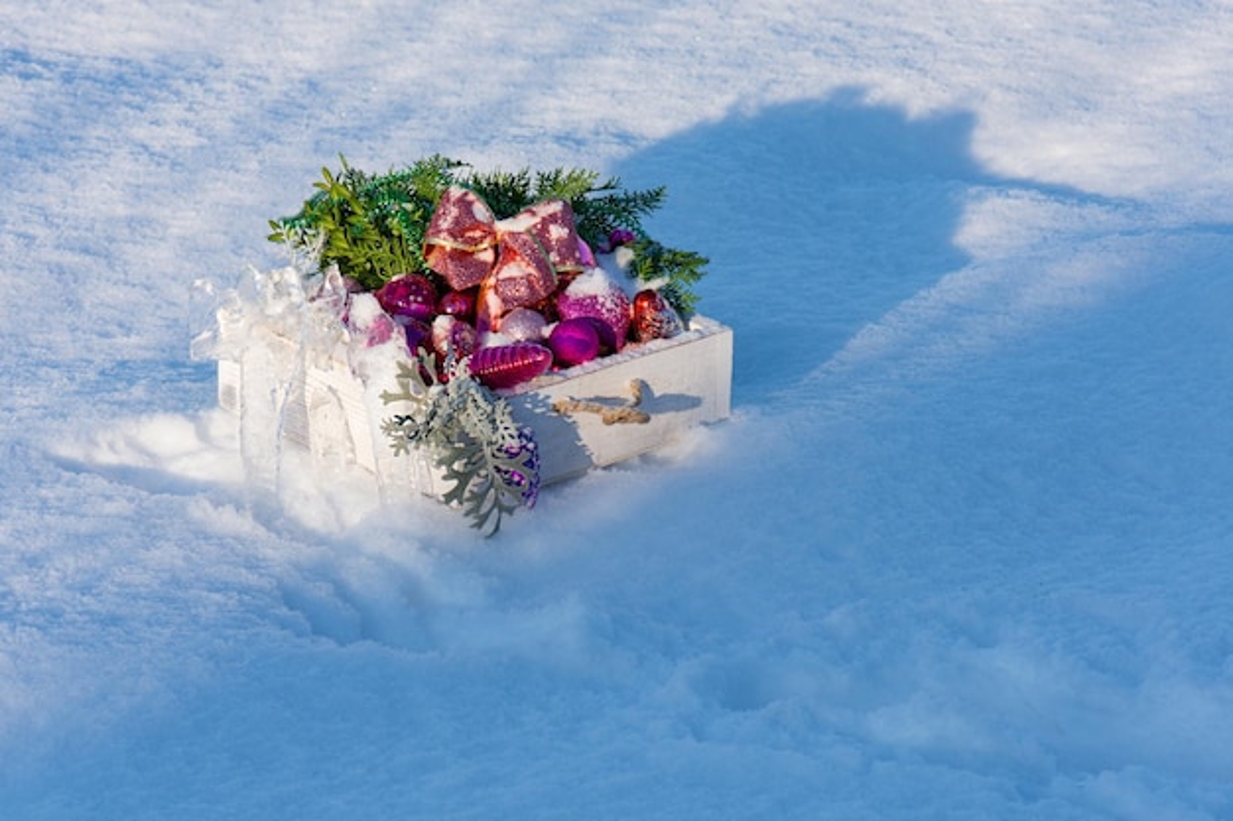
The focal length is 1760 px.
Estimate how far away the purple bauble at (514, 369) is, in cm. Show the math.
Opposite edges: (467, 369), (552, 357)
True size ≈ 16.0 cm
Apparent size = √((552 - 467)² + (369 - 357)²) = 86 px
Depth = focal length · true size / apparent size = 1760 · 16.0 / 86 = 327.4 cm
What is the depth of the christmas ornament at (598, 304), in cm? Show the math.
Opposite edges: (558, 296), (627, 339)
True size ≈ 16.1 cm
Apparent size = √((627 - 558)² + (339 - 296)²) = 81 px
Depth = focal length · true size / apparent size = 1760 · 16.1 / 81 = 349.8 cm
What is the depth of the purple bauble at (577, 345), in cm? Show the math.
Opposite edges: (547, 341), (600, 341)
True size ≈ 10.2 cm
Apparent size = 600 - 547 = 53 px
Depth = focal length · true size / apparent size = 1760 · 10.2 / 53 = 338.7 cm
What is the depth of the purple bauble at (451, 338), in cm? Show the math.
Opposite edges: (429, 336), (478, 336)
True size ≈ 9.2 cm
Apparent size = 478 - 429 = 49 px
Depth = focal length · true size / apparent size = 1760 · 9.2 / 49 = 330.4 cm
